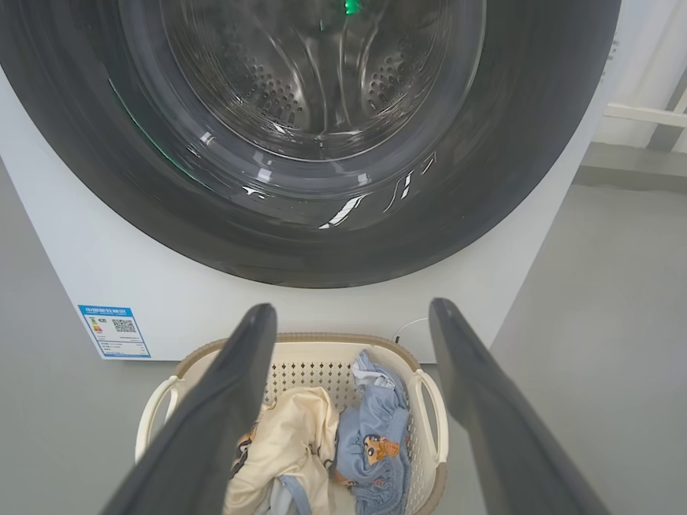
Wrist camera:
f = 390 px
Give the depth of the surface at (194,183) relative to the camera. about 33.8 centimetres
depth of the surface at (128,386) about 49.1 centimetres
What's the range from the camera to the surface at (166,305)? about 44.4 centimetres
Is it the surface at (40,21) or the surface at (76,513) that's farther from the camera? the surface at (76,513)
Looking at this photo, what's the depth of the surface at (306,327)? about 46.9 centimetres
